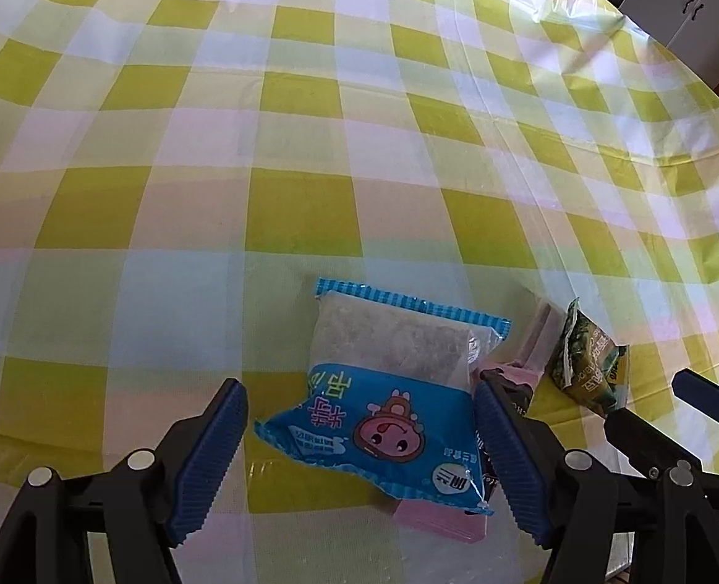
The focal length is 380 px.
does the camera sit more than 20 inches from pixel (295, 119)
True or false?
False.
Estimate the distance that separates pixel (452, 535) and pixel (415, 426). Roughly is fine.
Roughly 6 centimetres.
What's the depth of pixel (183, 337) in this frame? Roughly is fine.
Roughly 14 centimetres.
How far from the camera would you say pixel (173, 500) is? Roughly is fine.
Roughly 6 centimetres.
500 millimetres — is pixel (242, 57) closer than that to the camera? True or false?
True.
